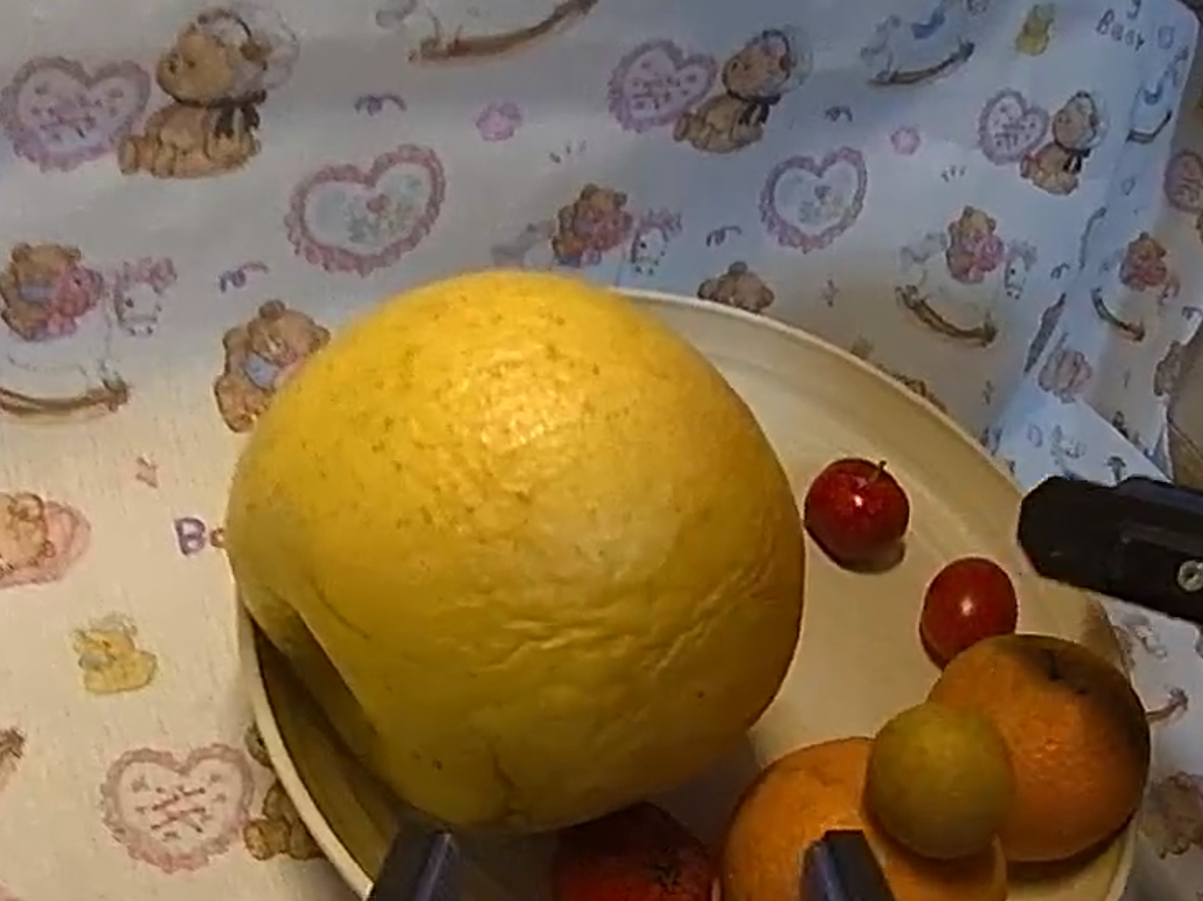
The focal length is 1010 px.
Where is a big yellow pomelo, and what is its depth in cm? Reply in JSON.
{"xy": [510, 522], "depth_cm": 12.1}
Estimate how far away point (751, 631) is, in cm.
14.0
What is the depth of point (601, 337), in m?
0.132
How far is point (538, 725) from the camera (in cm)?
12.7
